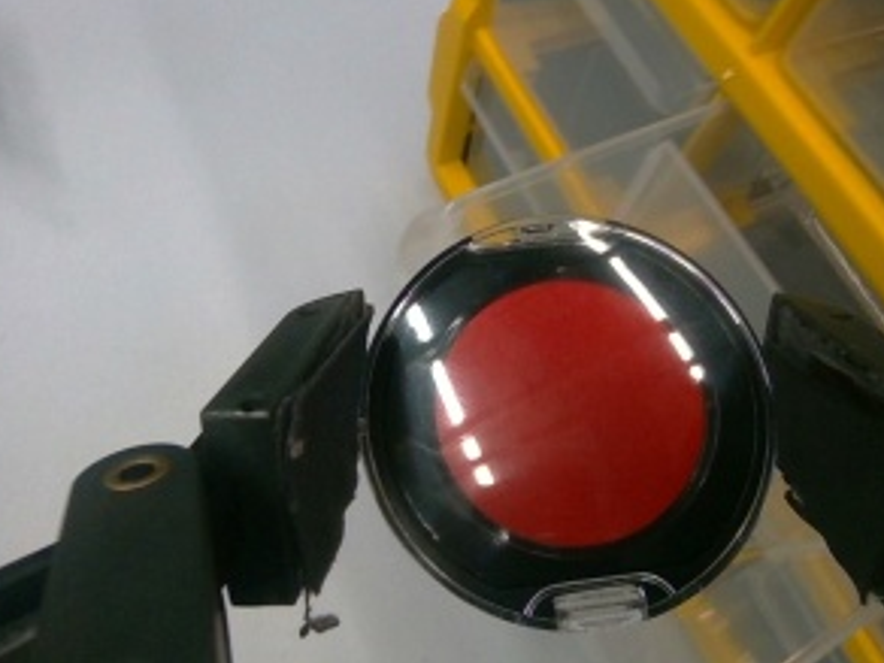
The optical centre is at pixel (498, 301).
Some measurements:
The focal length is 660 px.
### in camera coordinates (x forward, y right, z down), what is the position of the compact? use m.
(0.081, 0.009, 0.018)

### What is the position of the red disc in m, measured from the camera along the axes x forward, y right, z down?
(0.085, 0.009, 0.009)

